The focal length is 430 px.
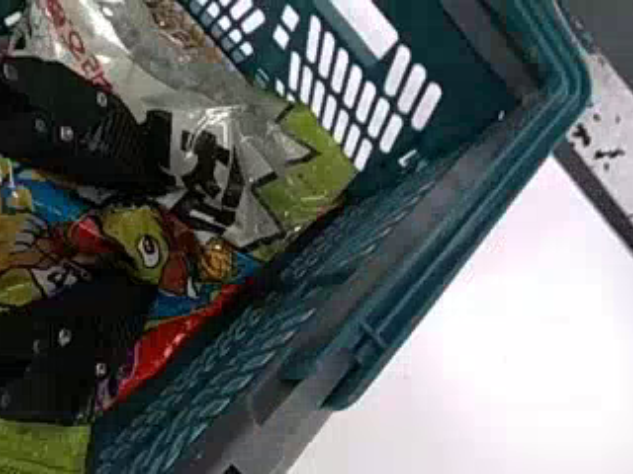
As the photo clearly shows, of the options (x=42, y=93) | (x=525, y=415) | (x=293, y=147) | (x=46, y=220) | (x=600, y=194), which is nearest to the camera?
(x=42, y=93)

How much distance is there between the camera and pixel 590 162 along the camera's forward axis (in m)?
1.538

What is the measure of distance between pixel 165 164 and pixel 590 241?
0.407 meters

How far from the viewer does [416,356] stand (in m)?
0.319

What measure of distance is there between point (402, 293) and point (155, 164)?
12.5 cm

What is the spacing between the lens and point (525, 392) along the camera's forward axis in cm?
34.8

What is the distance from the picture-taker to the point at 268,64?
298mm

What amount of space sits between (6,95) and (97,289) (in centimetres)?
8.5

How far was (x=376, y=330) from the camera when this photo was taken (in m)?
0.133

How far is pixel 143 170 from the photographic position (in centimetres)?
18.6

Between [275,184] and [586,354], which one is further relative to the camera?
[586,354]

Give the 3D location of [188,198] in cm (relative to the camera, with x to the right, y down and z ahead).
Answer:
(-6.2, -1.9, 20.6)

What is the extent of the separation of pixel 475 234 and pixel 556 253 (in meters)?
0.301

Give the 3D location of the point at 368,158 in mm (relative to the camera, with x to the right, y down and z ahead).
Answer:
(35, -53, 292)

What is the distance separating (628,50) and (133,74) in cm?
184.8

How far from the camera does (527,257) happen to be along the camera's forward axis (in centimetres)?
38.8

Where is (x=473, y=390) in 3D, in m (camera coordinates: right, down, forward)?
(0.118, 0.116, 0.331)

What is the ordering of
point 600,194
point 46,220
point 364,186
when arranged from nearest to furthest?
point 46,220 → point 364,186 → point 600,194

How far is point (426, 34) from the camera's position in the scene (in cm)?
22.6

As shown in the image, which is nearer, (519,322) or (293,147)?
(293,147)

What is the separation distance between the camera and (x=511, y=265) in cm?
37.8

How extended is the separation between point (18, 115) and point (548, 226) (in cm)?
41.8

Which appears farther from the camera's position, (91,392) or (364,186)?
(364,186)
